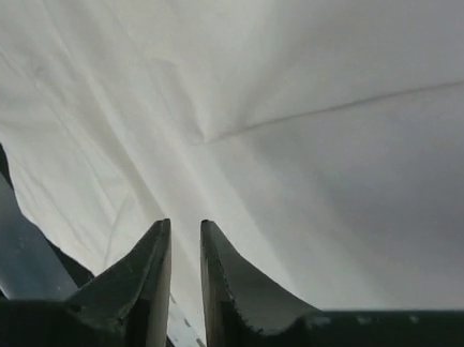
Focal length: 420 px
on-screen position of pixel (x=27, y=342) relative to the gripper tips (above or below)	below
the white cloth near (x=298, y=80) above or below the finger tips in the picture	above
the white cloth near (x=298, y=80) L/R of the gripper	right
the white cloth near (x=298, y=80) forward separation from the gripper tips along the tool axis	1.2 inches
